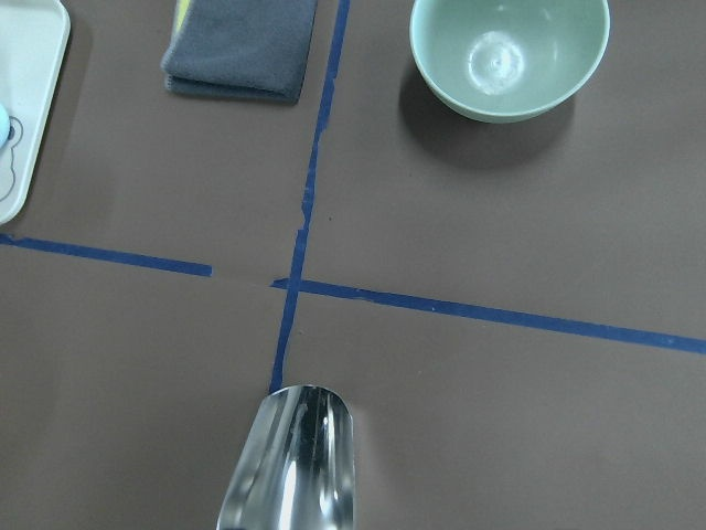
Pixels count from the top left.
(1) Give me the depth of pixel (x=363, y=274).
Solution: I'd estimate 40.9 cm.
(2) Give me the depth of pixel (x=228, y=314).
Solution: I'd estimate 42.2 cm.
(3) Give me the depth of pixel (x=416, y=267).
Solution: I'd estimate 40.3 cm.
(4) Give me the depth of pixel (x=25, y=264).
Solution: I'd estimate 45.6 cm.
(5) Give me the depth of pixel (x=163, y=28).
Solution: I'd estimate 46.3 cm.
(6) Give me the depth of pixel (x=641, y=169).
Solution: I'd estimate 38.6 cm.
